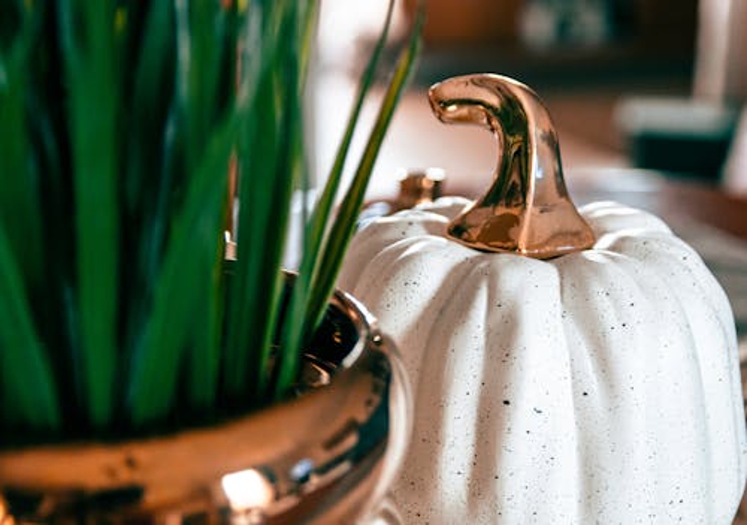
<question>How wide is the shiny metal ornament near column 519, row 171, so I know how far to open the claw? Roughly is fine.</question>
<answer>4 cm.</answer>
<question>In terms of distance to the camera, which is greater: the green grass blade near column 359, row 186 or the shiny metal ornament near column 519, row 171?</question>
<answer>The shiny metal ornament.</answer>
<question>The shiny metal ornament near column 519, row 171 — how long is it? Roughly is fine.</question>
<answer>7 cm.</answer>
